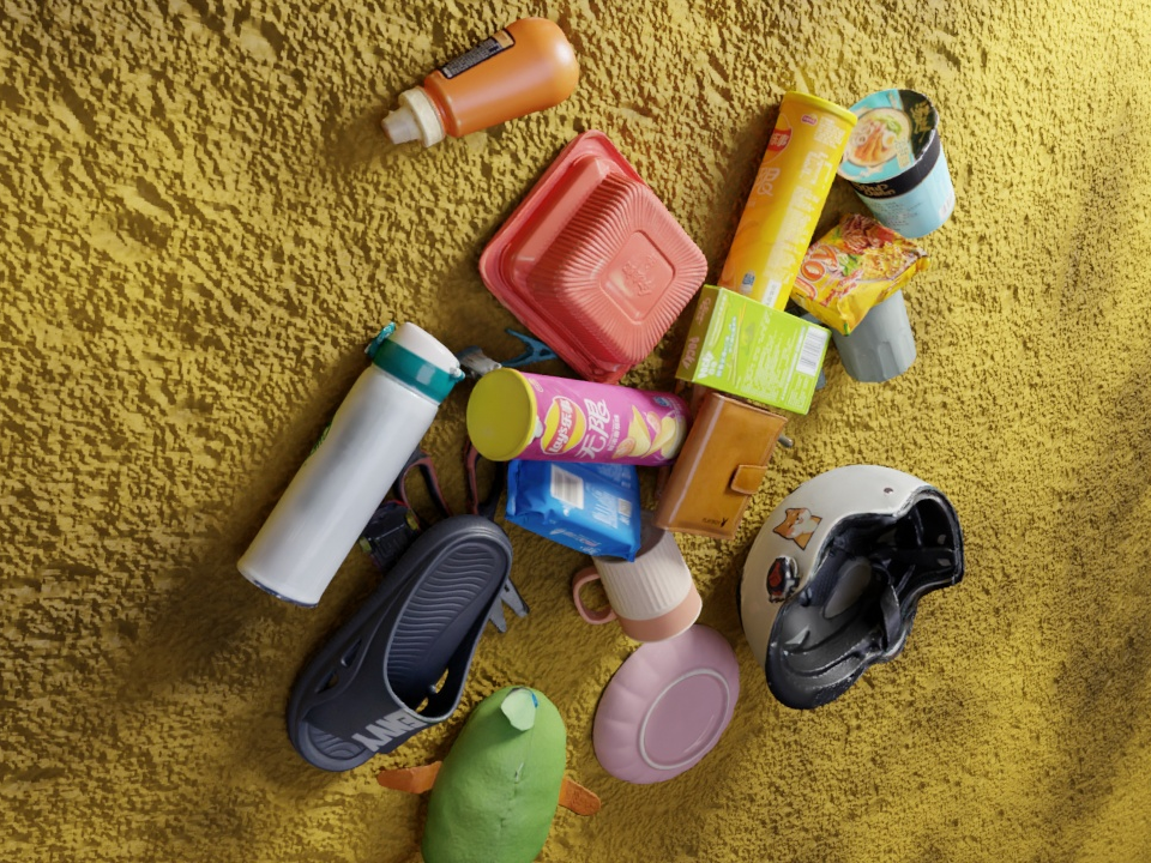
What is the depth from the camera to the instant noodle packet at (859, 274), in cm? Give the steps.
Opposite edges: (806, 311), (895, 232)
True size across the line of sight ≈ 11.6 cm
Apparent size = √((895 − 806)² + (311 − 232)²) = 119 px
Focal length ≈ 1100 px
Depth = focal length × true size / apparent size = 1100 × 11.6 / 119 = 107.2 cm
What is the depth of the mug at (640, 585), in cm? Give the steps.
Opposite edges: (582, 618), (674, 536)
True size across the line of sight ≈ 11.9 cm
Apparent size = √((674 − 582)² + (618 − 536)²) = 123 px
Depth = focal length × true size / apparent size = 1100 × 11.9 / 123 = 106.4 cm
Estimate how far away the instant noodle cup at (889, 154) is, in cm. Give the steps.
Opposite edges: (907, 89), (907, 238)
True size across the line of sight ≈ 14.7 cm
Apparent size = 238 − 89 = 149 px
Depth = focal length × true size / apparent size = 1100 × 14.7 / 149 = 108.5 cm
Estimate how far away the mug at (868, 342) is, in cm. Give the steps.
Opposite edges: (839, 357), (911, 328)
True size across the line of sight ≈ 8.0 cm
Apparent size = √((911 − 839)² + (357 − 328)²) = 78 px
Depth = focal length × true size / apparent size = 1100 × 8.0 / 78 = 112.8 cm
